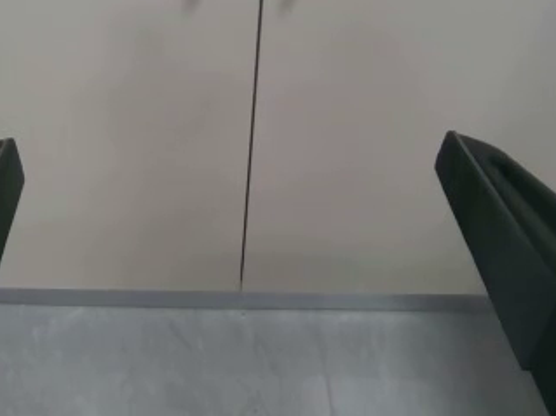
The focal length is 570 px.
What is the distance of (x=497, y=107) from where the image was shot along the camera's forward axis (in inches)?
24.41

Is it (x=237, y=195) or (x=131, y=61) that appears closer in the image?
(x=131, y=61)

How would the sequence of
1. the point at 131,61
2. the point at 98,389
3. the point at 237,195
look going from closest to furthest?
1. the point at 131,61
2. the point at 237,195
3. the point at 98,389

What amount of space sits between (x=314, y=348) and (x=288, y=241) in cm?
23.8

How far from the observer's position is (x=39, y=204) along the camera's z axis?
25.38 inches

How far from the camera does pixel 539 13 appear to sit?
54.5 cm

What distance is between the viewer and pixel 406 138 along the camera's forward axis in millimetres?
638

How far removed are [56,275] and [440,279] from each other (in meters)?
0.531

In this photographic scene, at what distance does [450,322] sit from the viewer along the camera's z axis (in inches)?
37.78

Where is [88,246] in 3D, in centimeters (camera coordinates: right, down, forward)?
(-24.5, 5.0, 71.3)

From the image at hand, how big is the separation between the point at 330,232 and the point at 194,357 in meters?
0.306

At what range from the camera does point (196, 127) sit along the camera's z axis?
0.594m

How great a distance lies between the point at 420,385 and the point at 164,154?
53.9cm

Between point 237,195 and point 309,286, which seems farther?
point 309,286

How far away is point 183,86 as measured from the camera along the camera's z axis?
553 mm

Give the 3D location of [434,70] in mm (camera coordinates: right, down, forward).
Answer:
(150, -134, 576)

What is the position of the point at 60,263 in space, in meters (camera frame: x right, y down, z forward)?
(-0.289, 0.075, 0.729)

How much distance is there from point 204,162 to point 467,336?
0.549 meters

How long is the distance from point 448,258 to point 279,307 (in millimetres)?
273

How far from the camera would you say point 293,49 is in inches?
21.26

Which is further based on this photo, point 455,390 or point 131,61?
point 455,390

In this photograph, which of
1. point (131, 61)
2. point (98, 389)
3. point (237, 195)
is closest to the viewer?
point (131, 61)

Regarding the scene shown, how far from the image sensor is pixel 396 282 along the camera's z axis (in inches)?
33.18
